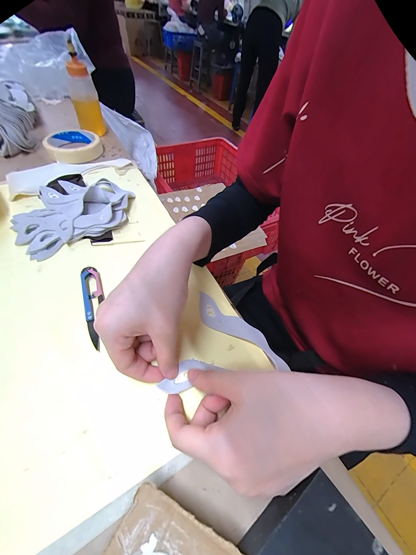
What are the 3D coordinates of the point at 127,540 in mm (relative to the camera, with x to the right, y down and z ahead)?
(-48, 156, 128)

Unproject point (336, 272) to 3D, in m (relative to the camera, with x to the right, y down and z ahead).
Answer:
(0.147, -0.006, 0.248)

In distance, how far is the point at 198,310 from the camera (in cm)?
25.1

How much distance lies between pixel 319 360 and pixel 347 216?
193 millimetres

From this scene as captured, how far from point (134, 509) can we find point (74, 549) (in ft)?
0.163

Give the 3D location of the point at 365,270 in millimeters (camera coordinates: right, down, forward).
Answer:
(158, -7, 217)

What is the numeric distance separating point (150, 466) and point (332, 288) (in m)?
0.250

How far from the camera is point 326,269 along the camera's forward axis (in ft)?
0.842

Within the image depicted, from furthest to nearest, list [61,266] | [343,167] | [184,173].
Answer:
[184,173] > [61,266] > [343,167]

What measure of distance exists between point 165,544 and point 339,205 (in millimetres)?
295

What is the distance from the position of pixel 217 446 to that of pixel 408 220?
0.217 metres

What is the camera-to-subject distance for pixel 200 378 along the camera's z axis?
0.188 meters

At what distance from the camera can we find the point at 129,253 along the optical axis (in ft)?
0.998

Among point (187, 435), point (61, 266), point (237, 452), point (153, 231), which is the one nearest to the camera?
point (237, 452)

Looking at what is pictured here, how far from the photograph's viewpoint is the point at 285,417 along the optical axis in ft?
0.445

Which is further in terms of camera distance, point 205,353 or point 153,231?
point 153,231

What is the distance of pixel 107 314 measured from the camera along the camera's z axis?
16.9cm

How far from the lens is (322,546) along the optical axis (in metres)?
0.135

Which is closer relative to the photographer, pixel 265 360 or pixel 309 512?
pixel 309 512

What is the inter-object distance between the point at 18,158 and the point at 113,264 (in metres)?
0.325

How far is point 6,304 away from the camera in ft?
0.793

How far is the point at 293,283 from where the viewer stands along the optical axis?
0.296 metres

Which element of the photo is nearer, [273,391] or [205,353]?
[273,391]
